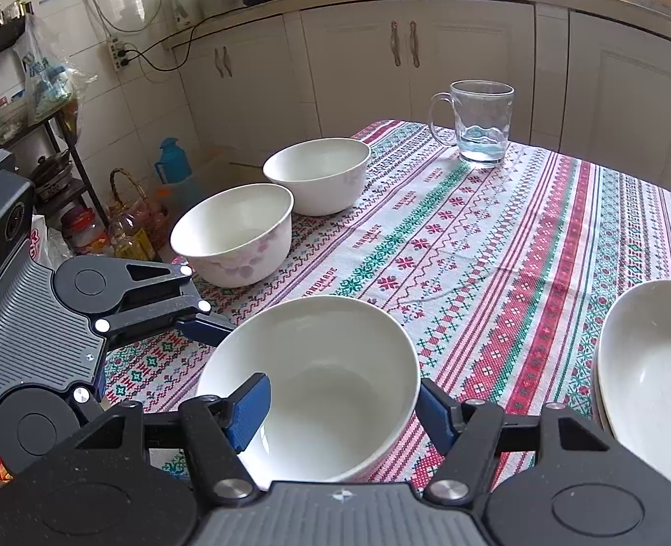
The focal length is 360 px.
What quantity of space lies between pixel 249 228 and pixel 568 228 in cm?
31.1

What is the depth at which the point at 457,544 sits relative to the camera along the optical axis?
0.131 ft

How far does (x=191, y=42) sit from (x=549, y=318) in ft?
5.81

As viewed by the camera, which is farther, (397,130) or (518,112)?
(518,112)

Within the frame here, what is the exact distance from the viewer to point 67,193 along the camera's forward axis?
3.659 feet

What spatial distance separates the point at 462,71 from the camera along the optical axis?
0.86 meters

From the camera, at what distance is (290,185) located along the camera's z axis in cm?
32.7

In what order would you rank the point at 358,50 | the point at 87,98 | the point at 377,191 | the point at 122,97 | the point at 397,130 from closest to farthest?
1. the point at 377,191
2. the point at 397,130
3. the point at 358,50
4. the point at 87,98
5. the point at 122,97

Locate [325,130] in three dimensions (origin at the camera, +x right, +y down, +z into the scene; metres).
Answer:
(-0.039, -0.529, 1.290)

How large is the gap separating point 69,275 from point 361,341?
0.15m

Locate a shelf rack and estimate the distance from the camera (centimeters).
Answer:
(83,169), 107.5 centimeters

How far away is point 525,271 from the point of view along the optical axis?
0.27m

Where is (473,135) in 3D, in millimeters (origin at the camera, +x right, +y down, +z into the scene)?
(165, -168, 398)

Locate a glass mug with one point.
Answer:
(482,123)

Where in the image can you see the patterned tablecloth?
[492, 255]

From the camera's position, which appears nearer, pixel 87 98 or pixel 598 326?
pixel 598 326

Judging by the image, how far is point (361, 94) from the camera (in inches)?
43.44

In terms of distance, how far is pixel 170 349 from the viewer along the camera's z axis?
0.871 ft

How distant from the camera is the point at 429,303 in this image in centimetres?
26.1

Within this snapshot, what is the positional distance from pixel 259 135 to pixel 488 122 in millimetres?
1324

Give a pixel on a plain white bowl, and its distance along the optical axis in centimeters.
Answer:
(334, 383), 17.1 centimeters
